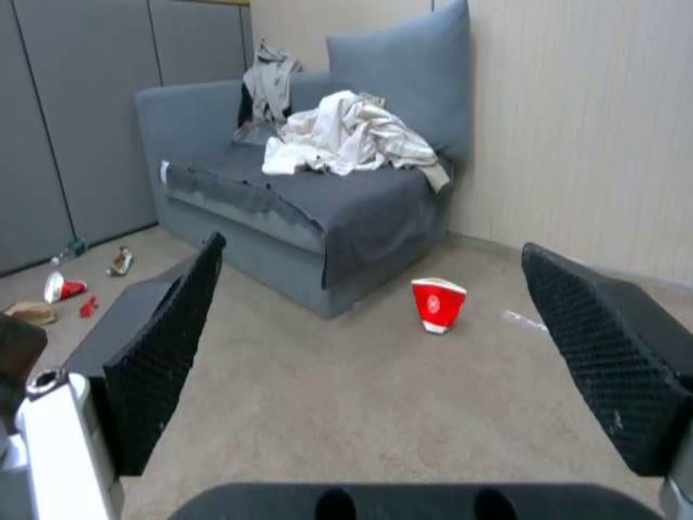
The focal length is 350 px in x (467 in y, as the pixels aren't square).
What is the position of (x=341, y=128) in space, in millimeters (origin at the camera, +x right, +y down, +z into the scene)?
(-19, -369, 1288)

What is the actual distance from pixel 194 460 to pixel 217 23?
185.6cm

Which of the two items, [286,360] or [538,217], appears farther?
[538,217]

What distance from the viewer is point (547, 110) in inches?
46.76

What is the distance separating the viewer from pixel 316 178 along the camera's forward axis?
3.887ft

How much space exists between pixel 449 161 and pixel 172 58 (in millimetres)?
1497

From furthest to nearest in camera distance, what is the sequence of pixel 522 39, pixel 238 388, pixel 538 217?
pixel 538 217 → pixel 522 39 → pixel 238 388

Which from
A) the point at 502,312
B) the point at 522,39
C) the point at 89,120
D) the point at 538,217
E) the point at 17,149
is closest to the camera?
the point at 502,312

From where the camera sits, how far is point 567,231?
1.234m

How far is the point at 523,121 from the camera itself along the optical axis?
1.243 m

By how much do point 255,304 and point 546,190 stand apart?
1065 mm

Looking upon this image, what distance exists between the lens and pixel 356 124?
4.194 ft

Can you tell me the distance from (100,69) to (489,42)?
67.74 inches

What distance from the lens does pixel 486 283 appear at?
1182mm

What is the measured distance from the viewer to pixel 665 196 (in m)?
1.039

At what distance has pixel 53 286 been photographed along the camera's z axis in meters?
1.348

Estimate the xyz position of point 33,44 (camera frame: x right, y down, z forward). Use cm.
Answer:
(-132.9, -69.8, 148.4)

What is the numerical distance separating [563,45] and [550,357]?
76.0 cm

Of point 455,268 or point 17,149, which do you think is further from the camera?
point 17,149

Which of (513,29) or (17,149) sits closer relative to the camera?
(513,29)

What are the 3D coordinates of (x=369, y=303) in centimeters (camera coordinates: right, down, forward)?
(7.2, 9.8, 114.0)

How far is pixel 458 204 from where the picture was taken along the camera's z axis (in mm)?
1484

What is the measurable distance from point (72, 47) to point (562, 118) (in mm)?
2023
